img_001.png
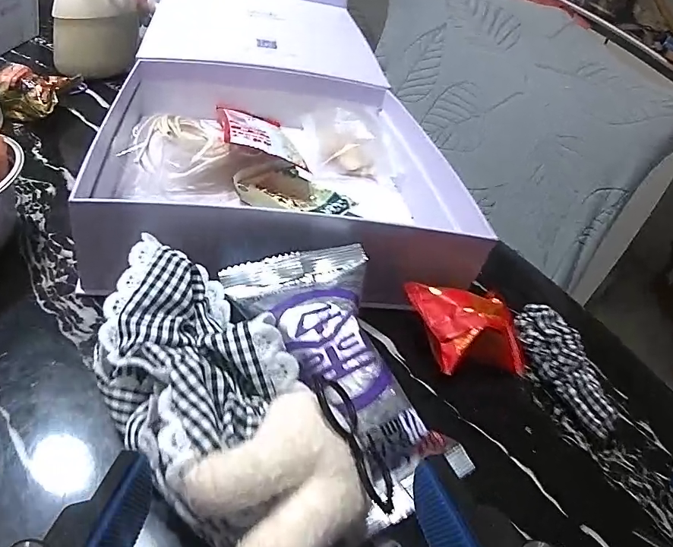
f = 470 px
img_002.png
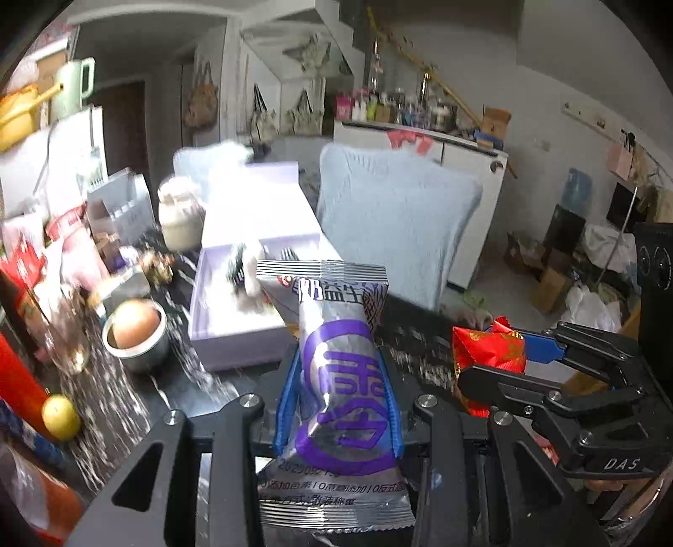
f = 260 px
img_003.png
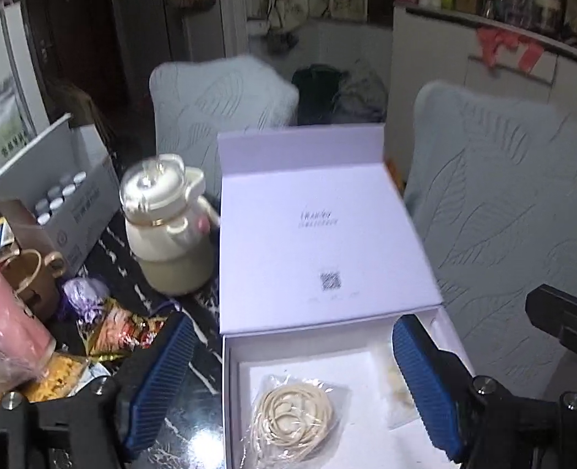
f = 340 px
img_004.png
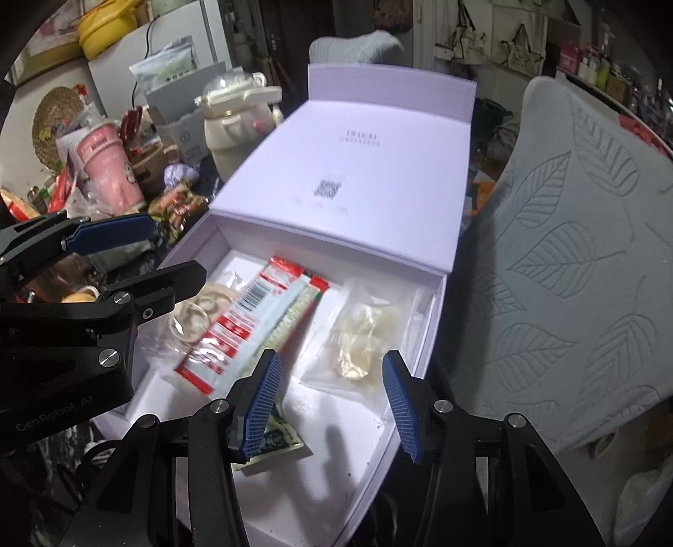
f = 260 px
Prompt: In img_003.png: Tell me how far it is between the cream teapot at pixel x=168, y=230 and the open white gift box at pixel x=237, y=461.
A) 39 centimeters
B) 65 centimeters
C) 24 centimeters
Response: C) 24 centimeters

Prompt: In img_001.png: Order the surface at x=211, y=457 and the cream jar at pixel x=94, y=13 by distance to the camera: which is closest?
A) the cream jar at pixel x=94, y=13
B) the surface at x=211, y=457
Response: B) the surface at x=211, y=457

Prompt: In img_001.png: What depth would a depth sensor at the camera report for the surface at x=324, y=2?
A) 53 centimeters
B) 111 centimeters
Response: A) 53 centimeters

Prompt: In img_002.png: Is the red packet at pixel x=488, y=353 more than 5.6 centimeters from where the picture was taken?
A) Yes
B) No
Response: A) Yes

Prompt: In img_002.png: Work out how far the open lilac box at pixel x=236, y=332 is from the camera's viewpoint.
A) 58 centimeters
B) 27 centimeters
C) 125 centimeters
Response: B) 27 centimeters

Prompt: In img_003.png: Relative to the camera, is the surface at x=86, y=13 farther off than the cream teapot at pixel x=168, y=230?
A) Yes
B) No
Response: A) Yes

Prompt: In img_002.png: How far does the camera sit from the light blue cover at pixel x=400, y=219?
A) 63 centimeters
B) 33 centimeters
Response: A) 63 centimeters

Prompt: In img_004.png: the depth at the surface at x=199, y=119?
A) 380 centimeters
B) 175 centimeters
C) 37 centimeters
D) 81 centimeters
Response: C) 37 centimeters

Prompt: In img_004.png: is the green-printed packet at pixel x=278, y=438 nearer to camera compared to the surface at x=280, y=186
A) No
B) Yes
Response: B) Yes

